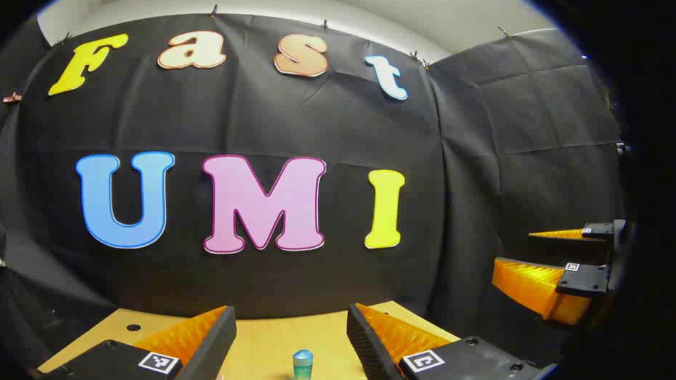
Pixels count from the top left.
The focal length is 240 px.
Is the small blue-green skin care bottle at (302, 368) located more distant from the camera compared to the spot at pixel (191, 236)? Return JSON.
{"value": false}

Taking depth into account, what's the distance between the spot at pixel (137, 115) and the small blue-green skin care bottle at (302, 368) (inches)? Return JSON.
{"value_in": 34.7}

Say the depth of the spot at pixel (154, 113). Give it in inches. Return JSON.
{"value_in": 20.3}

